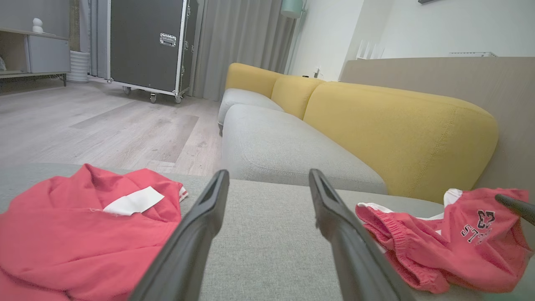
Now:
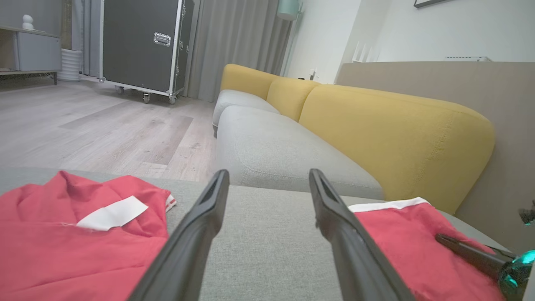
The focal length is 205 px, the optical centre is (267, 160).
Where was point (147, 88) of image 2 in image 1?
[154, 88]
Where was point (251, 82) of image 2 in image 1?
[256, 80]
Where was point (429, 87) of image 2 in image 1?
[433, 83]
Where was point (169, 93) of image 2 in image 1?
[175, 92]
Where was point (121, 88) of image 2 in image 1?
[128, 88]
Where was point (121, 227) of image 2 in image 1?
[141, 213]
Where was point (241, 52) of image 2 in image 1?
[246, 50]
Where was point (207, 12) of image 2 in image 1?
[211, 11]
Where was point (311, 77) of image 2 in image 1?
[315, 74]
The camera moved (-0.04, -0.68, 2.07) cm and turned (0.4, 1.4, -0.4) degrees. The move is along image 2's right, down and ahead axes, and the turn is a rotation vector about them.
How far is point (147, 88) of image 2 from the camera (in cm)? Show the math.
Match in image 1: (154, 88)
Lens distortion: small
With the camera's turn undone = (154, 88) rotated by (-0.4, -1.4, 0.4) degrees = (148, 88)
Disparity in x = 148 - 147 = 1 px, too small to triangulate
Depth by eye: about 215.9 cm
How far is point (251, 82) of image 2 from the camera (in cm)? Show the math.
Match in image 1: (256, 80)
Lens distortion: small
With the camera's turn undone = (256, 80) rotated by (-0.4, -1.4, 0.4) degrees = (252, 81)
Disparity in x = 252 - 251 = 1 px, too small to triangulate
Depth by eye: about 260.5 cm
